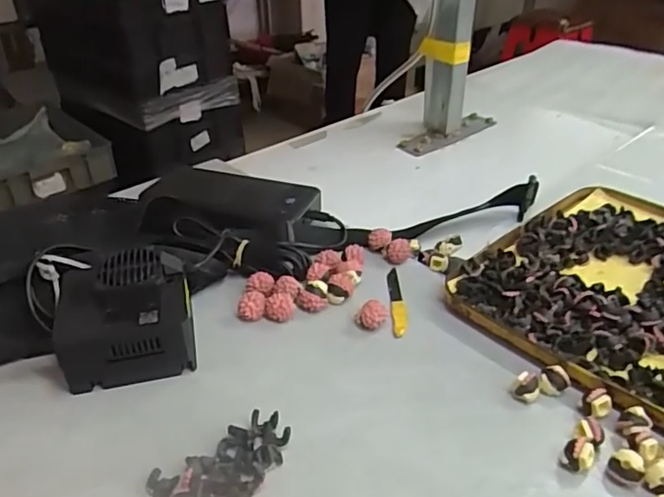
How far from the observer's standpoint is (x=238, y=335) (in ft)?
1.30

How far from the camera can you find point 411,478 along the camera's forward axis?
0.30 metres

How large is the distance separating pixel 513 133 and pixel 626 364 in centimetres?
44.1

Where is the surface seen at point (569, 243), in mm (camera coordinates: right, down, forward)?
(196, -4, 469)

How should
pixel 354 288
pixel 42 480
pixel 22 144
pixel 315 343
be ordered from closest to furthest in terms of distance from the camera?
1. pixel 42 480
2. pixel 315 343
3. pixel 354 288
4. pixel 22 144

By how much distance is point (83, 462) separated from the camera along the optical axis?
0.31 meters

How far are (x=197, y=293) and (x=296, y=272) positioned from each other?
3.06 inches

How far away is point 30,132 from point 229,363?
2.03m

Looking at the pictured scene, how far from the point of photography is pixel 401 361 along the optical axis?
37.4 cm

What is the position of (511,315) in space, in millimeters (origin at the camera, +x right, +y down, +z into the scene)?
(124, 47, 394)

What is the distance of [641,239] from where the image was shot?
0.47 meters

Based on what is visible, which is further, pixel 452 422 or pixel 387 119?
pixel 387 119

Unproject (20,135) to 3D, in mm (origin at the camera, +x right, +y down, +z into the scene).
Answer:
(-1127, -409, 2056)

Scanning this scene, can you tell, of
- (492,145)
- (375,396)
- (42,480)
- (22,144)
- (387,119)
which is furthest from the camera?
(22,144)

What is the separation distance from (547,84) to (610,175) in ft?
0.99

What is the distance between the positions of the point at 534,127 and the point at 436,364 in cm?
48.5

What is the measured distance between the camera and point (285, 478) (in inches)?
11.87

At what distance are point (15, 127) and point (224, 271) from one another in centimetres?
200.8

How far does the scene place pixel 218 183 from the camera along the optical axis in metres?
0.54

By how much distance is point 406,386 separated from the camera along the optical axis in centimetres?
35.3

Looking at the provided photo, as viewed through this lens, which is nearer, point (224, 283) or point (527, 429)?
point (527, 429)

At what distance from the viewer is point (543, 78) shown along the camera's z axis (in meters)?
0.88

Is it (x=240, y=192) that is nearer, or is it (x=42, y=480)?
(x=42, y=480)
